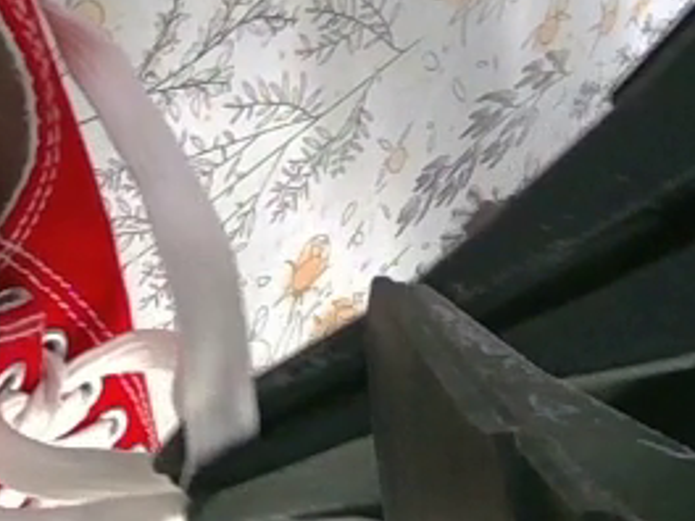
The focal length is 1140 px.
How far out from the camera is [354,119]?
0.345 metres

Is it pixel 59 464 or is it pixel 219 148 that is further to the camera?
pixel 219 148

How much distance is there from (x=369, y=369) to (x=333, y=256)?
21.1 cm

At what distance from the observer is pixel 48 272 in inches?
7.67

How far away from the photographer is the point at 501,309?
0.530 ft

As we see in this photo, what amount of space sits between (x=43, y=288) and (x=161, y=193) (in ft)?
0.154

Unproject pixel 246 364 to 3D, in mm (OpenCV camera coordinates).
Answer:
(-14, 14, 158)

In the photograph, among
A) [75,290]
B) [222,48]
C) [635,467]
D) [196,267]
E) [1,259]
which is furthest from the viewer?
[222,48]

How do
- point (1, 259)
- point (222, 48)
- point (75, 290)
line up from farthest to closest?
point (222, 48) > point (75, 290) > point (1, 259)

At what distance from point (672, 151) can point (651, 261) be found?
16mm

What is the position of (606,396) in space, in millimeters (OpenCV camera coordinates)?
(35, 18, 164)

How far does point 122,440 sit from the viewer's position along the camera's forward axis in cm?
23.7

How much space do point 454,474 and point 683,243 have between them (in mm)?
69

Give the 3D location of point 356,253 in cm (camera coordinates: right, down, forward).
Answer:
(0.2, -0.3, 37.9)

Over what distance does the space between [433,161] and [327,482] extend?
0.797 ft

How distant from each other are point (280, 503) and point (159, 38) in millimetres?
139

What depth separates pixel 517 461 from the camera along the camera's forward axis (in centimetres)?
8.9

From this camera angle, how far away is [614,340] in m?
0.155

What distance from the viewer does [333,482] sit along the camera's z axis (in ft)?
0.533

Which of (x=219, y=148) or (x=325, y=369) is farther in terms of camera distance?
(x=219, y=148)

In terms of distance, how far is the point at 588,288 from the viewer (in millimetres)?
162

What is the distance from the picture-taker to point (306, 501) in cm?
16.5

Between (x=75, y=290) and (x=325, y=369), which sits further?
(x=75, y=290)
